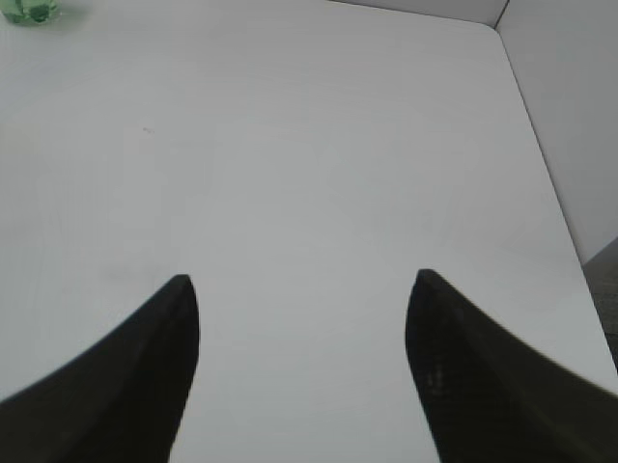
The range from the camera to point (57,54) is 50.9 centimeters.
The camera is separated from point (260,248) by 40.6 centimeters.
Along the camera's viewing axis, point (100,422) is 6.4 centimeters out.
